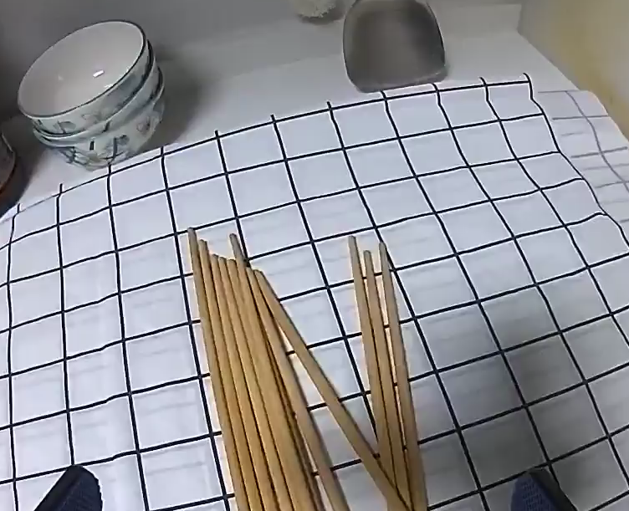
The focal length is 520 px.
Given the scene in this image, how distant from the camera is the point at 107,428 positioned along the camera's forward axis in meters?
0.291

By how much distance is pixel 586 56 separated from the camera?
0.448 m

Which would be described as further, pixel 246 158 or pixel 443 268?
pixel 246 158

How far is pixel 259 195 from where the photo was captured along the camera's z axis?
1.284ft

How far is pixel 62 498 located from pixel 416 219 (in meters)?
0.326

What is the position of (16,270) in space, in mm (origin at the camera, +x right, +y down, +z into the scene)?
(-237, 5, 360)

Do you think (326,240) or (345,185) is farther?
(345,185)

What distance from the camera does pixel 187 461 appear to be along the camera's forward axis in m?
0.279

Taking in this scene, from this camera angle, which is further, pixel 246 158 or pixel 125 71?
pixel 246 158

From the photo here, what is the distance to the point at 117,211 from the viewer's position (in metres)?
0.383

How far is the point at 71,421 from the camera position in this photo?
0.295 m

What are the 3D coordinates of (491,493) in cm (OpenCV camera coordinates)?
(10.3, 13.4, 26.0)

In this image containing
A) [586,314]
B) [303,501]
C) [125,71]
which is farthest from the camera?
[125,71]

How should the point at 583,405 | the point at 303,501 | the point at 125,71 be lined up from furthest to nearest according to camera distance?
the point at 125,71, the point at 583,405, the point at 303,501

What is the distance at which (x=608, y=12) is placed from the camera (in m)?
0.394

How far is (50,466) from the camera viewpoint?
0.277 meters

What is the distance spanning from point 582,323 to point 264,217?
24.1 centimetres

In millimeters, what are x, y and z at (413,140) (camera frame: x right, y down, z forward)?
(82, -96, 415)

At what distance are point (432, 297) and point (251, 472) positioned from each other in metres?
0.163

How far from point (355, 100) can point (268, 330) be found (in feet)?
0.702

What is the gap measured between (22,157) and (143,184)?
0.178 metres

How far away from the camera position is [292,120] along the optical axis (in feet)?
1.356

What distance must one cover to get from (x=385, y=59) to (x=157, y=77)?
19.2 cm
